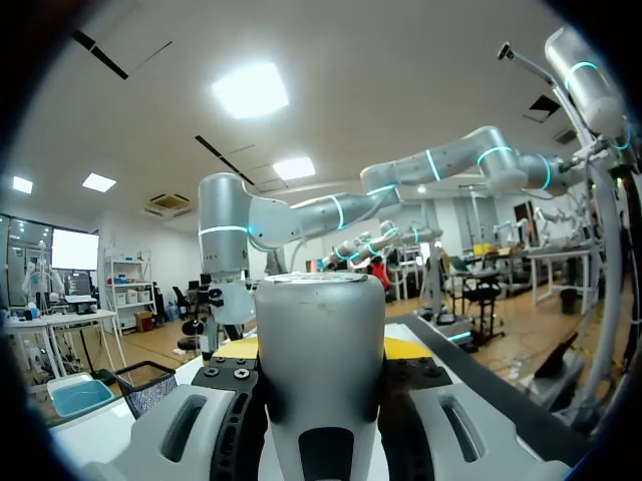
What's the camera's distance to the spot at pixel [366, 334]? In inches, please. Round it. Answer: 3
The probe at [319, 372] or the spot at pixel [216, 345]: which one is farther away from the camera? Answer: spot at pixel [216, 345]
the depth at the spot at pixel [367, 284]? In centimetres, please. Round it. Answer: 8
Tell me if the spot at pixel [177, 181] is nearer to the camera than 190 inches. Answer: yep
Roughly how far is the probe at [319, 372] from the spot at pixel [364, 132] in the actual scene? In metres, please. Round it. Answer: 2.91
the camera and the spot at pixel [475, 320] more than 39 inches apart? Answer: yep
